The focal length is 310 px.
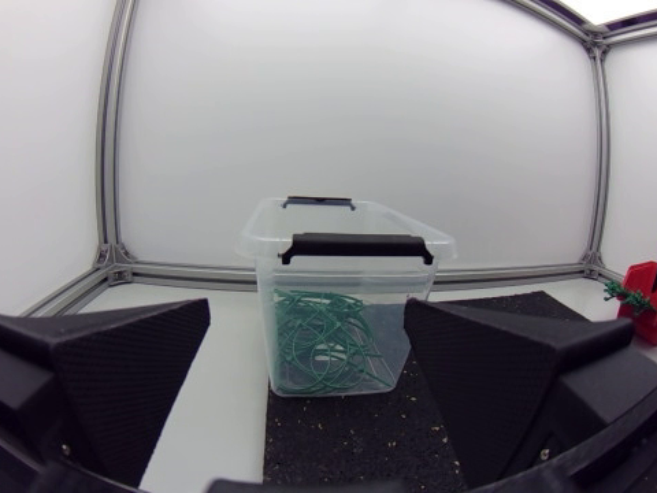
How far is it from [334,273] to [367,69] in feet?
1.659

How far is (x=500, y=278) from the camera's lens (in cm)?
67.6

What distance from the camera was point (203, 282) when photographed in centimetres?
58.2

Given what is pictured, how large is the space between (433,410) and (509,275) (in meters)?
0.528

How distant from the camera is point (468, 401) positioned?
0.068m

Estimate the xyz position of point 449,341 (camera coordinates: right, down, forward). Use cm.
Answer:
(3.4, 2.7, 8.0)

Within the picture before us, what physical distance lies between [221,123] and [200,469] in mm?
574

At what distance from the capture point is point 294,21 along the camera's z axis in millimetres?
516

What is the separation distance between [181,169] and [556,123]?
37.82 inches

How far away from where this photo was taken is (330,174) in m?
0.609

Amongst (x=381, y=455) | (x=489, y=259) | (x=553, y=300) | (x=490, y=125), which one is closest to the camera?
(x=381, y=455)

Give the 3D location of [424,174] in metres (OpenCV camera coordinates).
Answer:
(0.209, -0.151, 0.633)

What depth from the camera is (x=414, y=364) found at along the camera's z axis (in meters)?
0.366

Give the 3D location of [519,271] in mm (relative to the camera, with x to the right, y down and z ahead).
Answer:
(486, 72, 681)

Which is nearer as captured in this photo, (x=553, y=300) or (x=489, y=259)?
(x=553, y=300)

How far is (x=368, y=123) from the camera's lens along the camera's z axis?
59.2 centimetres

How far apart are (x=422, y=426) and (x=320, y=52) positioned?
644mm

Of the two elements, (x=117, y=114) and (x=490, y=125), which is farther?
(x=490, y=125)

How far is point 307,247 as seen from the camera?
227mm

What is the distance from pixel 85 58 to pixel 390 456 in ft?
2.489

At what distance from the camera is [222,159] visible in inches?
22.61

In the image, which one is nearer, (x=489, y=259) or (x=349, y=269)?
(x=349, y=269)

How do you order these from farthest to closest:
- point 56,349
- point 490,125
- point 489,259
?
1. point 489,259
2. point 490,125
3. point 56,349
